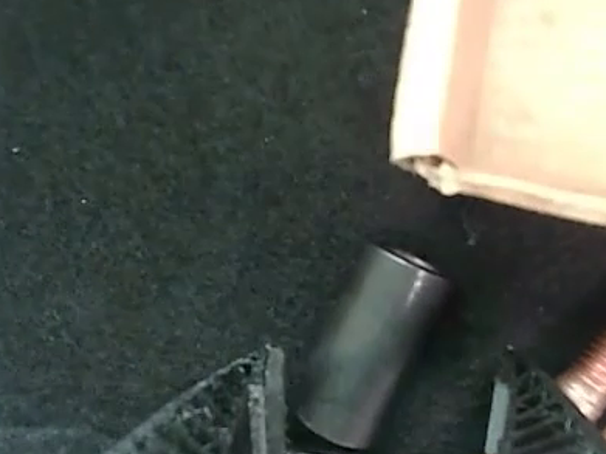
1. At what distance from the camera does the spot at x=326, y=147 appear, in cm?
15.0 cm.
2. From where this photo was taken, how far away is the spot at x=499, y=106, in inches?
Somewhere near 5.3 in.
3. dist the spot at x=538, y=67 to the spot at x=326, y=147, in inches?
Best guess: 1.8 in.
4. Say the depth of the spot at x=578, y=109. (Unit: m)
0.131 m from the camera.
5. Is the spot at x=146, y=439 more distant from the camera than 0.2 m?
no
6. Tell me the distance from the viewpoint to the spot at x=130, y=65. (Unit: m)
Somewhere near 0.162 m.
